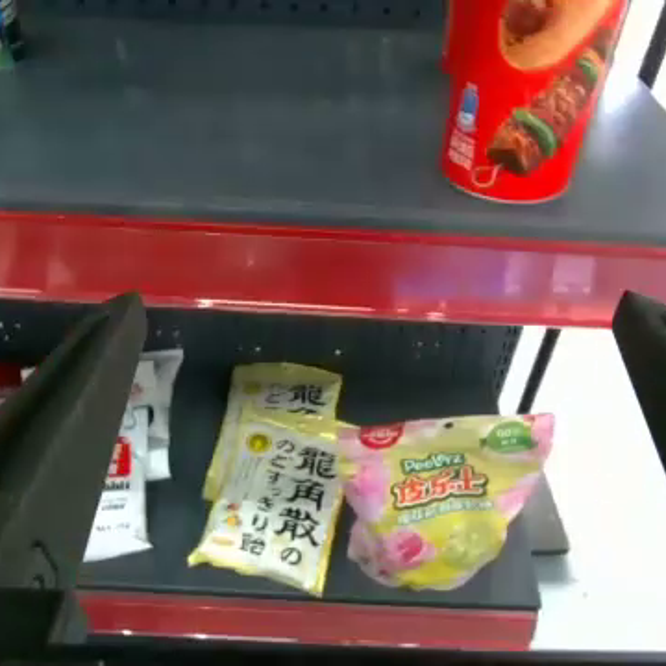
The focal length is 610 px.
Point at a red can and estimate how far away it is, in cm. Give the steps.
Position in the image: (526, 93)
Edge pixels: (449, 99), (595, 102)
Size in the image = √((595 - 449)² + (102 - 99)²) = 146 px
Actual size ≈ 6.2 cm
Depth = focal length · actual size / size in the image = 610 · 6.2 / 146 = 25.9 cm
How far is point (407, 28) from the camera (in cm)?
49.1
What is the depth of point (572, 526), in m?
1.272
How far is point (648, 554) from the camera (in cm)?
124.8
